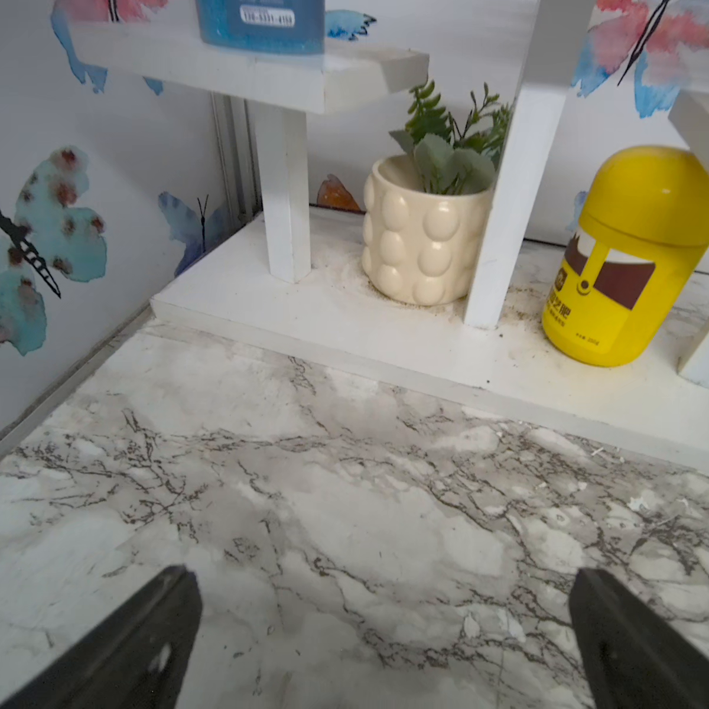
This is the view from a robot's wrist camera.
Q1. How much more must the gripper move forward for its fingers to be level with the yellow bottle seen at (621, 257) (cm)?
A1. 16.9

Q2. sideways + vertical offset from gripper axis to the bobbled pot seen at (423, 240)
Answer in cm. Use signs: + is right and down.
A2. [2.9, -3.4]

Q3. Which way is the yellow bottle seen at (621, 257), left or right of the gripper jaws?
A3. right

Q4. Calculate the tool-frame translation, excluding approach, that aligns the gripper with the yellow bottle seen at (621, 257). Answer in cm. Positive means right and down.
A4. [13.9, -3.5]

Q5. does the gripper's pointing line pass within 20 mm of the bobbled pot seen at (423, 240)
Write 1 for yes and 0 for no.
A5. 0

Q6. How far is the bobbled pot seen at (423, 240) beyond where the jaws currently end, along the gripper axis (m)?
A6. 0.219

